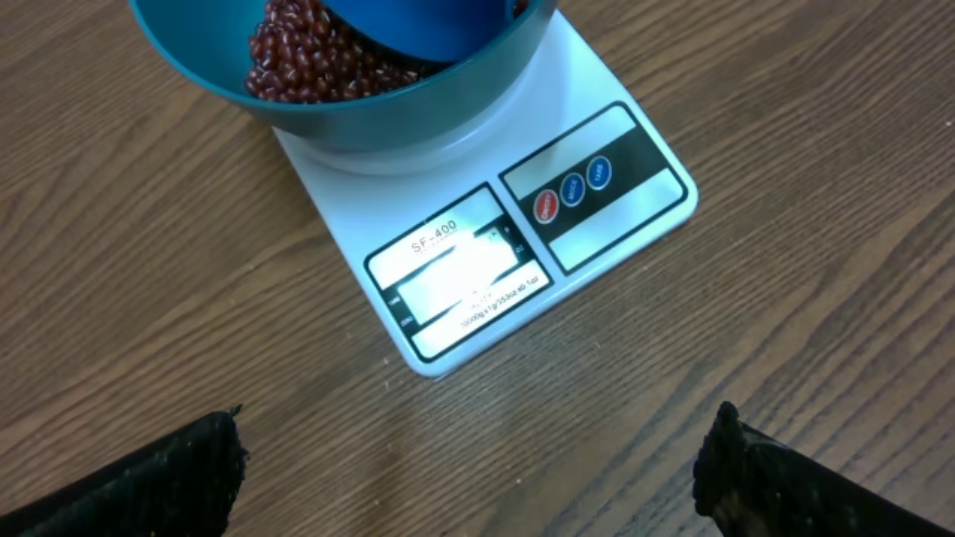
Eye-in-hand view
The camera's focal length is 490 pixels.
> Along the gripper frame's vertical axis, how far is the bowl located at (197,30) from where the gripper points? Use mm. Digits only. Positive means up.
74
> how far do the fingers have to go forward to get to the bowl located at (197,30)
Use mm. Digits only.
141
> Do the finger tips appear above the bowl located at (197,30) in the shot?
no
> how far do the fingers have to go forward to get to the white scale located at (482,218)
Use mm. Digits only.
136
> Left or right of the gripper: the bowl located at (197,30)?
left
